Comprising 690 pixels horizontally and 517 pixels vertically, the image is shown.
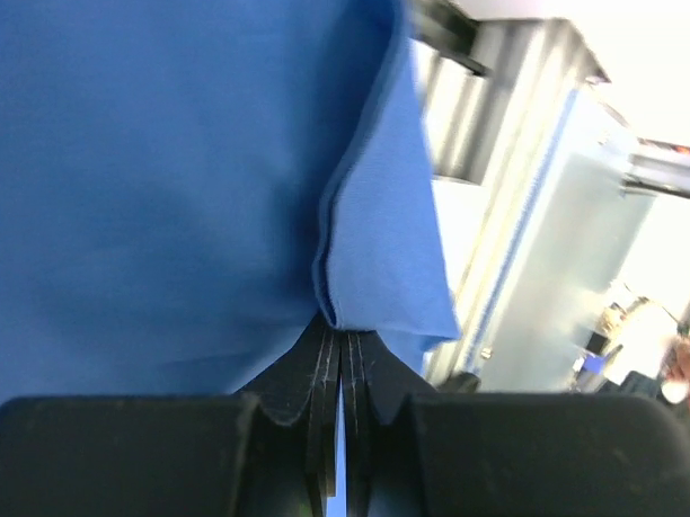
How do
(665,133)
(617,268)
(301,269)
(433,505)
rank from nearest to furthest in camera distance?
1. (433,505)
2. (301,269)
3. (665,133)
4. (617,268)

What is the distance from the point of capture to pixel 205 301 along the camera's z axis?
4.90 inches

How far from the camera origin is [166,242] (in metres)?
0.11

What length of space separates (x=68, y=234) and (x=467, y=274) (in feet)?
0.62

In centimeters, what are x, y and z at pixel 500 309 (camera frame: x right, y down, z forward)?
(10.3, 3.4, 29.4)

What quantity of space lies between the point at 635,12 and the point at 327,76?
5.29 inches

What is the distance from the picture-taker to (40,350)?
100mm

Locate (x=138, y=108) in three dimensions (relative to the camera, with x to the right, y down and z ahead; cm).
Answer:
(-4.6, -3.3, 9.7)

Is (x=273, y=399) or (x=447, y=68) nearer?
(x=273, y=399)

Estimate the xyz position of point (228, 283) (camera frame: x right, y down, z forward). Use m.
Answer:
(-0.033, 0.007, 0.127)

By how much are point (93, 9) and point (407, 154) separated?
0.270ft

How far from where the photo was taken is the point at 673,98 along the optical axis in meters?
0.27

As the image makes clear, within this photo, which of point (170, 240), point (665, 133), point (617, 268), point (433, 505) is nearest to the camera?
point (433, 505)

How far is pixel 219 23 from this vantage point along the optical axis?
0.337 ft

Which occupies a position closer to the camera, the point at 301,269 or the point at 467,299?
the point at 301,269

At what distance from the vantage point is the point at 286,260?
136 mm

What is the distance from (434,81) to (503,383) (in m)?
0.29

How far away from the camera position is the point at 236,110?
11.4 cm

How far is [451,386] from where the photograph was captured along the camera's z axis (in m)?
0.28

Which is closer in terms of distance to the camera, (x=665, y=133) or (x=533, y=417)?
(x=533, y=417)

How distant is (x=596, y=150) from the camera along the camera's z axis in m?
0.32

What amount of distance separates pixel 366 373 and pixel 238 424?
0.192ft

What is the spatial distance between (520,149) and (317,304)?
143 mm
